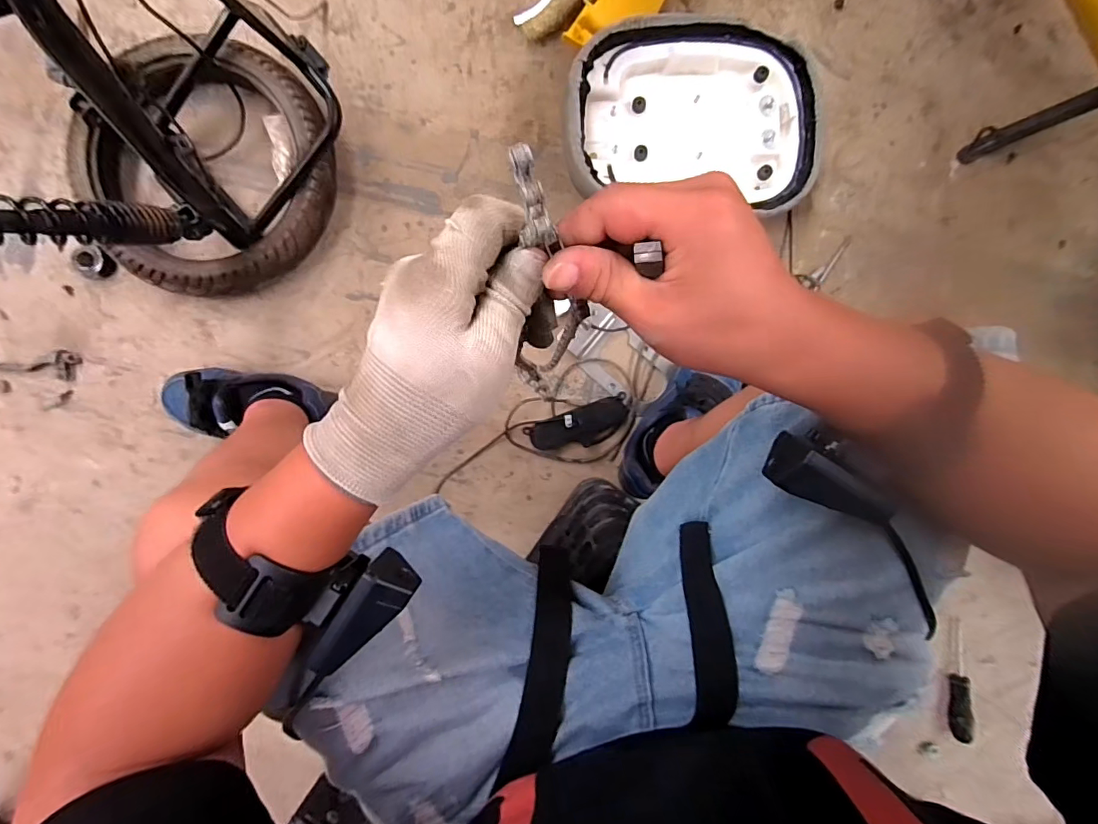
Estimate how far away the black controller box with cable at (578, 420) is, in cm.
77.5
